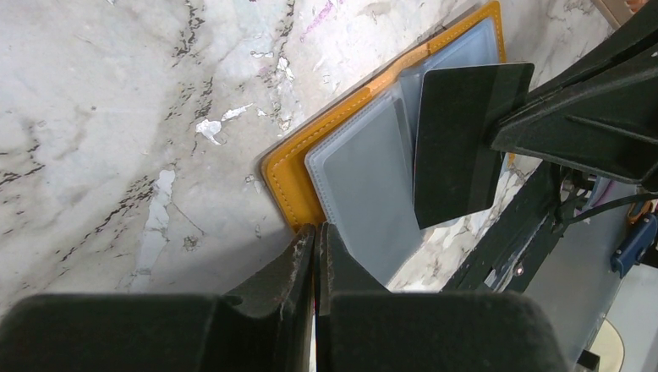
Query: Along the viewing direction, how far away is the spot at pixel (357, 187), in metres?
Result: 0.154 metres.
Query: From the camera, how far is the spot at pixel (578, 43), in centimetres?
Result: 30.9 centimetres.
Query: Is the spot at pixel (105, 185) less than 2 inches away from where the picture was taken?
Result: No.
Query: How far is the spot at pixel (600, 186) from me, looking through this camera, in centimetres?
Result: 44.9 centimetres.
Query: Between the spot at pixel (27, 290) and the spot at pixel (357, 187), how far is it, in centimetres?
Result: 11.1 centimetres.
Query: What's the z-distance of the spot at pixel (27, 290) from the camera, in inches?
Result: 3.8 inches.
